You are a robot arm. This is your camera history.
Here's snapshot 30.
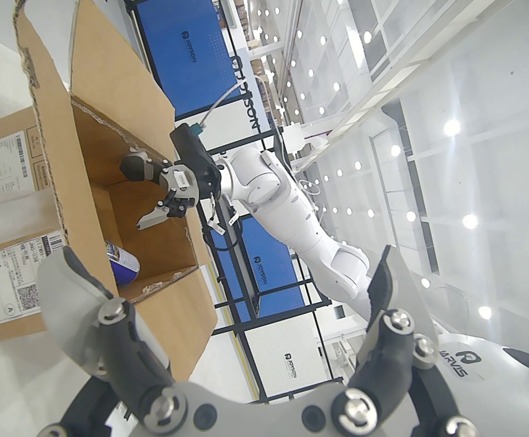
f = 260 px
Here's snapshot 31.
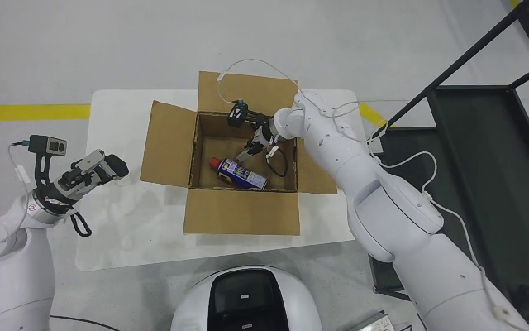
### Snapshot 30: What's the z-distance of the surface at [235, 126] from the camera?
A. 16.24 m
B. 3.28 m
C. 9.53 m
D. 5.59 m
B.

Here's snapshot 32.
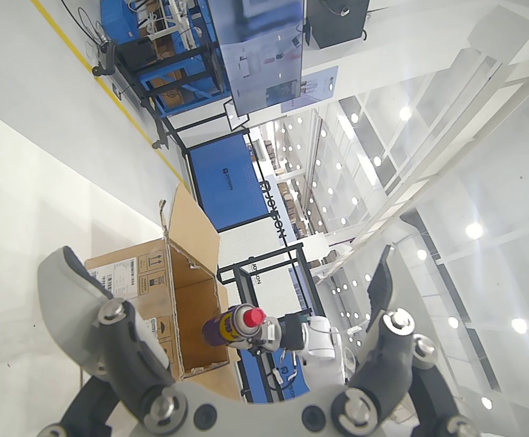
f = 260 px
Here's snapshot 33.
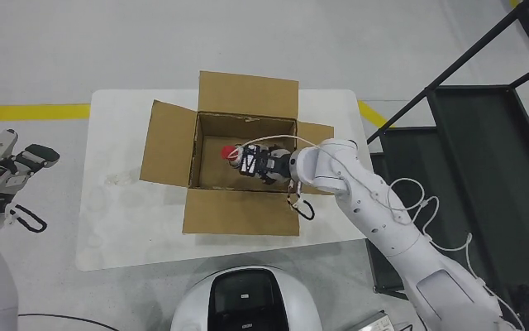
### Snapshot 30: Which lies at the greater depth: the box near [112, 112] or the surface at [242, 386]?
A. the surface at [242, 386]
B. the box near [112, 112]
A.

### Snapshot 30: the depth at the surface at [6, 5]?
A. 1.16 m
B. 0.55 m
A.

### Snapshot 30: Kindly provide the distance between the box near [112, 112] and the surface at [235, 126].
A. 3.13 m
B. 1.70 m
A.

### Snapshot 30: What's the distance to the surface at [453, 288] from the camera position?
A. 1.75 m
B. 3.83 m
B.

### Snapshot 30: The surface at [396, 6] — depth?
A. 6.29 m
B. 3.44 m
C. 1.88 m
B.

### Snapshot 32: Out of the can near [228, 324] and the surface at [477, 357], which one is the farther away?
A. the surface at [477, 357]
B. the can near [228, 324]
A.

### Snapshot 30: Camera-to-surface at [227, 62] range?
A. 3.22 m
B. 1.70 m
A.

